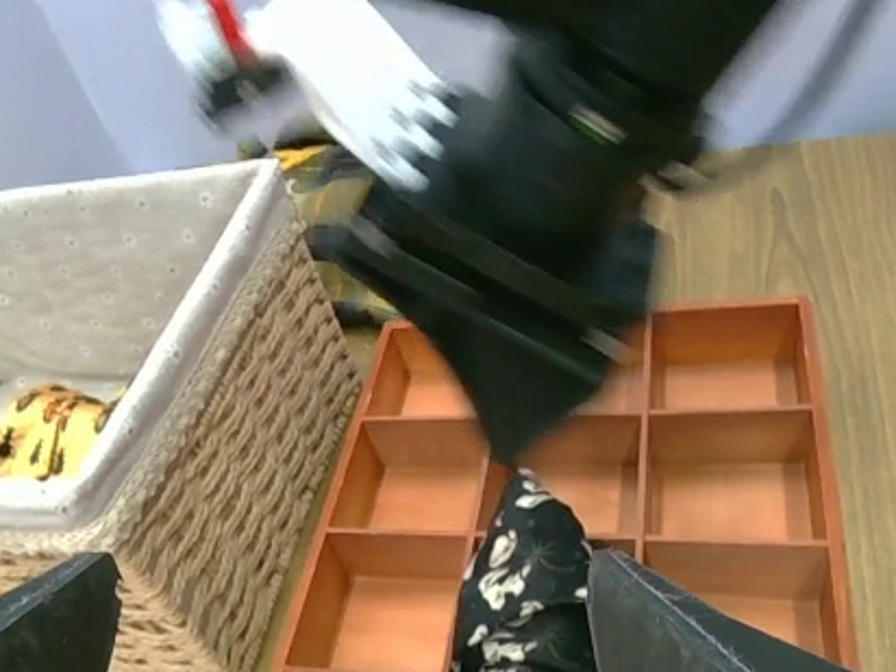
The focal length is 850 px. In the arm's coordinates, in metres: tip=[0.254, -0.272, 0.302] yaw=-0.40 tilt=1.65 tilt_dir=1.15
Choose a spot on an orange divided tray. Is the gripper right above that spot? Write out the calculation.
Orange divided tray: at (703, 475)
Where the gripper would land: below the image
Gap right in the image ~ 0.111 m
Gap up in the image ~ 0.241 m
Image right, in the arm's axes = (cos(yaw), sin(yaw)) = (cos(-0.40), sin(-0.40)) = (0.921, -0.389)
Image up, in the arm's axes = (-sin(yaw), cos(yaw)) = (0.389, 0.921)
Move = gap right * image right + gap up * image up = 0.111 * (0.921, -0.389) + 0.241 * (0.389, 0.921) = (0.196, 0.179) m
Target = tip + move = (0.254, -0.272) + (0.196, 0.179) = (0.450, -0.093) m
Length of the move = sqrt(0.196**2 + 0.179**2) = 0.265 m
Lined up (within 0.02 m)? 0.265 >= 0.02, so no
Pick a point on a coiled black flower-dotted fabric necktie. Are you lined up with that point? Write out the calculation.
Coiled black flower-dotted fabric necktie: at (523, 616)
Where the gripper would land: below the image
Gap right in the image ~ 0.008 m
Gap up in the image ~ 0.116 m
Image right, in the arm's axes = (cos(yaw), sin(yaw)) = (cos(-0.40), sin(-0.40)) = (0.921, -0.389)
Image up, in the arm's axes = (-sin(yaw), cos(yaw)) = (0.389, 0.921)
Move = gap right * image right + gap up * image up = 0.008 * (0.921, -0.389) + 0.116 * (0.389, 0.921) = (0.052, 0.104) m
Target = tip + move = (0.254, -0.272) + (0.052, 0.104) = (0.306, -0.168) m
Length of the move = sqrt(0.052**2 + 0.104**2) = 0.116 m
Lined up (within 0.02 m)? 0.116 >= 0.02, so no
